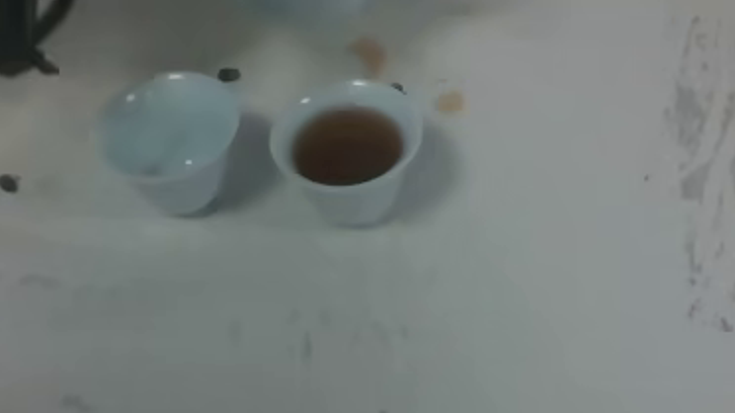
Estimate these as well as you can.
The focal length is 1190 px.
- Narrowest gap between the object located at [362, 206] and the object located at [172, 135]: 1.6 cm
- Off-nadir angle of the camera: 42 degrees
